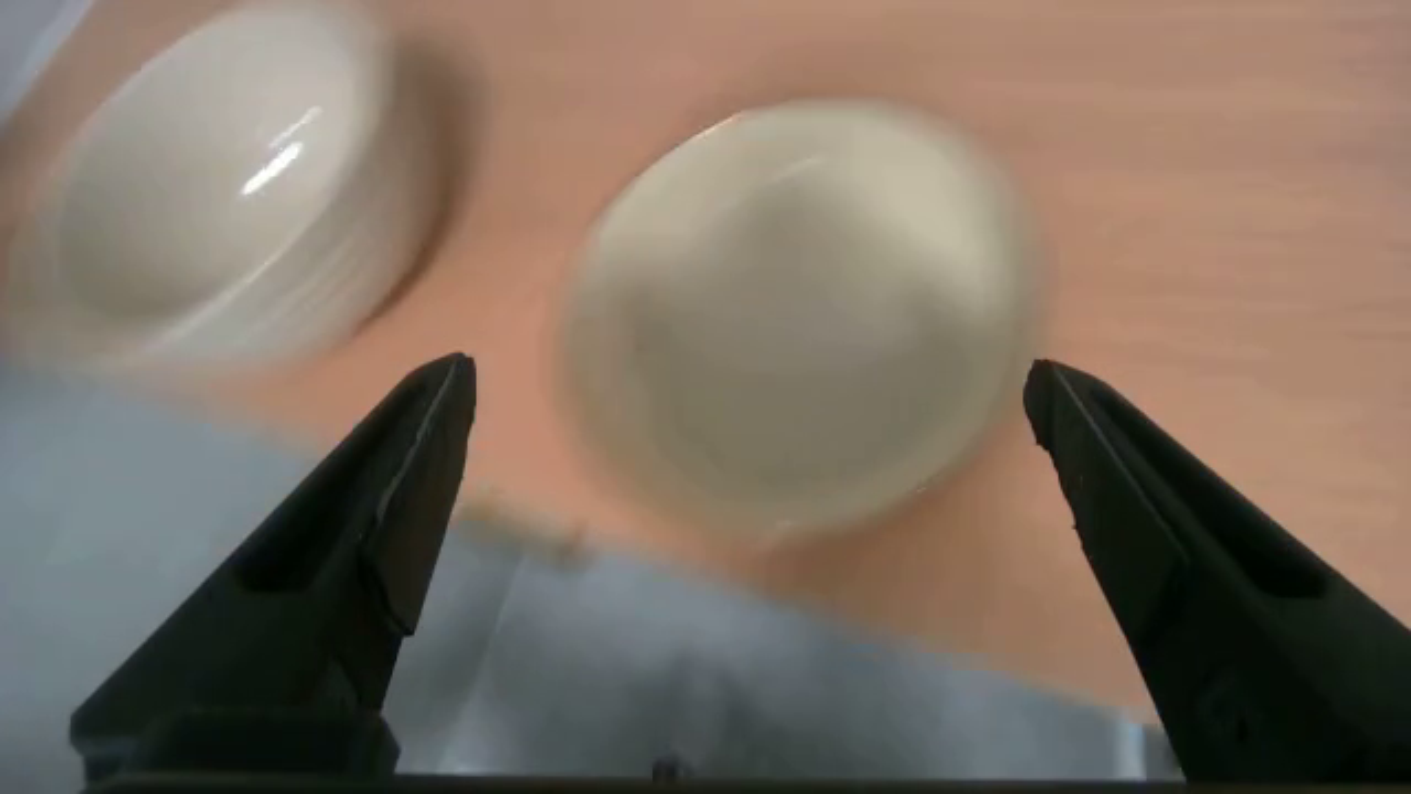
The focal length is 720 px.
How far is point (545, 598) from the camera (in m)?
1.023
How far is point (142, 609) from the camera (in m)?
0.590
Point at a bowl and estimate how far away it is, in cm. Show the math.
Position in the image: (796, 327)
Opposite edges: (580, 429), (1018, 210)
Span in the image = sqrt((1018 - 580)^2 + (429 - 210)^2) = 490 px
True span ≈ 14.1 cm
Distance from the camera = focal length * true span / span in the image = 720 * 14.1 / 490 = 20.7 cm
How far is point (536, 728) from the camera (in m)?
0.970
